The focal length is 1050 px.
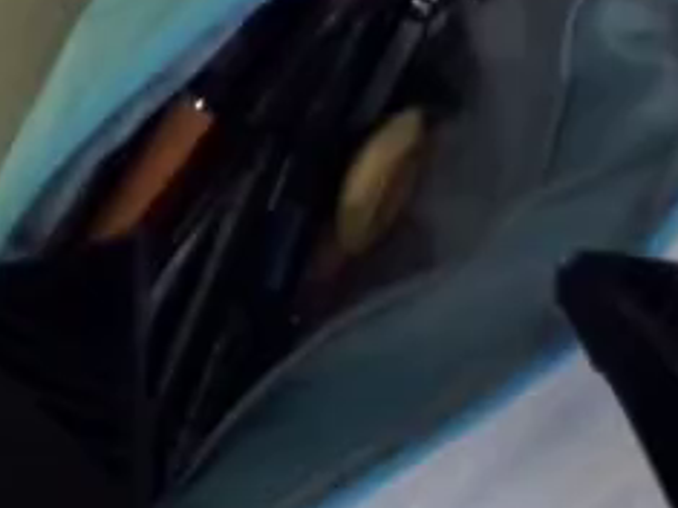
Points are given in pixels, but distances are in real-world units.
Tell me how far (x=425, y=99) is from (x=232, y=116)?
0.06 metres

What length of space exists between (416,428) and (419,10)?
0.10 metres

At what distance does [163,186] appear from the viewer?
23.6 centimetres

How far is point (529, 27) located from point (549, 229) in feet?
0.15

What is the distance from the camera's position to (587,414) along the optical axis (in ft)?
1.19

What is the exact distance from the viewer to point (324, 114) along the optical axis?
0.25 meters

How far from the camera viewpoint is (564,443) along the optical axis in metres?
0.36

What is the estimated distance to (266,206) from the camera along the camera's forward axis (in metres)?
0.25

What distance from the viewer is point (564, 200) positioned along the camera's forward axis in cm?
24.1

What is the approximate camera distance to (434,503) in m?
0.35

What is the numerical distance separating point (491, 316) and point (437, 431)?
3.0 centimetres

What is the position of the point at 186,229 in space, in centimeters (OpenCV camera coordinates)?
(-3.6, -0.6, 24.6)

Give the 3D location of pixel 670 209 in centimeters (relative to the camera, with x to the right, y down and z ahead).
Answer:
(6.6, -0.9, 23.2)

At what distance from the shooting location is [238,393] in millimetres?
263

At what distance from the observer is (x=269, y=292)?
259mm

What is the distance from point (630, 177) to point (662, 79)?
21mm

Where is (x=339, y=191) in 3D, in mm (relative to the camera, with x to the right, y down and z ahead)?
(0, -15, 259)
